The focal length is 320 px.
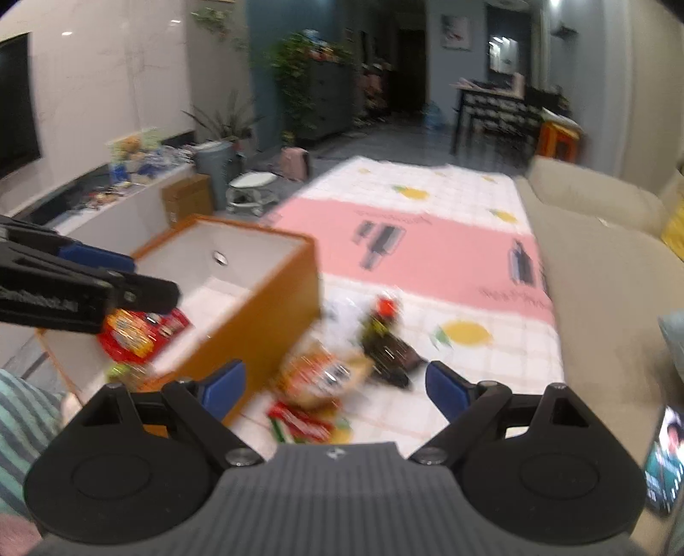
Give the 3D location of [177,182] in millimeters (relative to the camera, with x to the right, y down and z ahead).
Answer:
(-925, -617, 1631)

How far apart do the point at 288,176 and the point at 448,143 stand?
2.224 meters

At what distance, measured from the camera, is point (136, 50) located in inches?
48.42

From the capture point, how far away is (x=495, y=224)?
64.0 cm

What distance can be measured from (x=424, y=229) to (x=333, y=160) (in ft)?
7.448

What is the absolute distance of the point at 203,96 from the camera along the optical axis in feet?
6.173

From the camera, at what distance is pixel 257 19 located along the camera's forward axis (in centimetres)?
202.3

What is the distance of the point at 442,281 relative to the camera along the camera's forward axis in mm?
482

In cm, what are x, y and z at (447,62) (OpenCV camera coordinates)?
(164.1, -335.7, 368.2)

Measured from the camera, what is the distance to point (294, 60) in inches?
95.83

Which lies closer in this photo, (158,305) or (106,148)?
(158,305)

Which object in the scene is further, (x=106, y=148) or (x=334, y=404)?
(x=106, y=148)

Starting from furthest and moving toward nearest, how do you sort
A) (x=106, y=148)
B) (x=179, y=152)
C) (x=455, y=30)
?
1. (x=455, y=30)
2. (x=179, y=152)
3. (x=106, y=148)

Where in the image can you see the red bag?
(136, 331)

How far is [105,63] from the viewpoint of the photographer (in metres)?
1.088

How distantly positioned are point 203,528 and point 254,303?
0.256m

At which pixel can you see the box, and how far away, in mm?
(239, 279), 474 mm

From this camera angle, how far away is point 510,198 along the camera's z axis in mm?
780

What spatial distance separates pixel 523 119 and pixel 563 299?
3.398m
